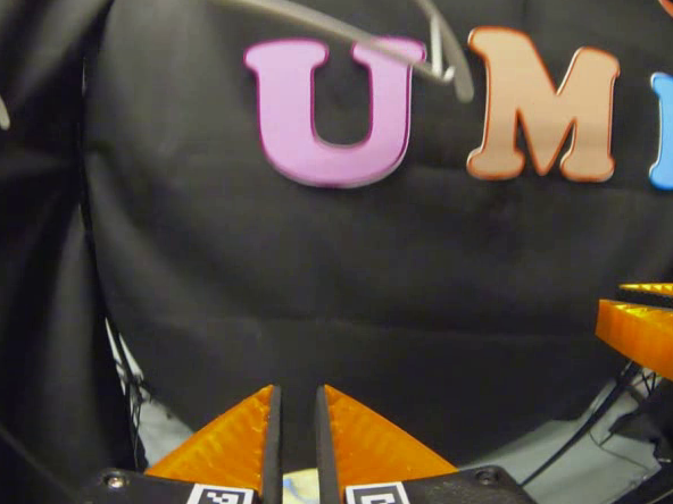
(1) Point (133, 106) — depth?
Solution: approximately 55.2 cm
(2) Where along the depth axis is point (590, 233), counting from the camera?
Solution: approximately 56.3 cm
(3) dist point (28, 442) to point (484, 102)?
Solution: approximately 99.4 cm
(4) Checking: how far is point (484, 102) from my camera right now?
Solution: approximately 49.0 cm
